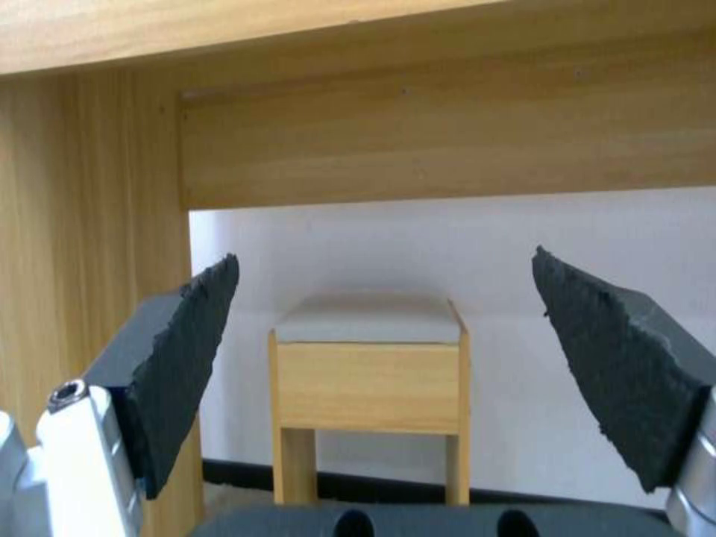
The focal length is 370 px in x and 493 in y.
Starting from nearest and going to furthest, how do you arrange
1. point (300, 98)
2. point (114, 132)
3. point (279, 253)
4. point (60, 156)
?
point (60, 156) < point (114, 132) < point (300, 98) < point (279, 253)

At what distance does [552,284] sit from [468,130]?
2.220ft

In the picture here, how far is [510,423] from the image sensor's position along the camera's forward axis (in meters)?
0.841

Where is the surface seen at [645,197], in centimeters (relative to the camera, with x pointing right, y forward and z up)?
(59.8, 75.0, 11.2)

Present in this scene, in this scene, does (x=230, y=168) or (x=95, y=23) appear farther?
(x=230, y=168)

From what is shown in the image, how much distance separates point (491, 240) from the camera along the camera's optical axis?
32.23 inches

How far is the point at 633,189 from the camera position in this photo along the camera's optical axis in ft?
2.254

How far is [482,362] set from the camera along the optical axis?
33.17 inches

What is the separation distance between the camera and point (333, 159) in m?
0.788

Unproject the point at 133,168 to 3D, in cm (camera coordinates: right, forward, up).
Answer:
(-43.6, 70.5, 14.7)

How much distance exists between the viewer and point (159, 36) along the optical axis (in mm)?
413

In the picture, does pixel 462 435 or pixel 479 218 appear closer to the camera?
pixel 462 435

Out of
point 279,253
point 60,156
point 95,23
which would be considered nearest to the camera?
point 95,23

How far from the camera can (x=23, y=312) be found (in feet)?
1.695

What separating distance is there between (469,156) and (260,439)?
0.753 m

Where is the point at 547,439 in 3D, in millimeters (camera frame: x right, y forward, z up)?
(435, 827, -293)

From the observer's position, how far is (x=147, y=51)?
421mm

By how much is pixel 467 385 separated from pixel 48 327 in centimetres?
65.5

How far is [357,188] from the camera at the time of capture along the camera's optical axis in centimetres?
78.4

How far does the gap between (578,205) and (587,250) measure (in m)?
0.076

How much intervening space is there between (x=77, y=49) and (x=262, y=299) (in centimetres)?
57.9

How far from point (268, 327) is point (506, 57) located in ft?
2.355

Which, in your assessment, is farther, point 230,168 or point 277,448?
point 230,168
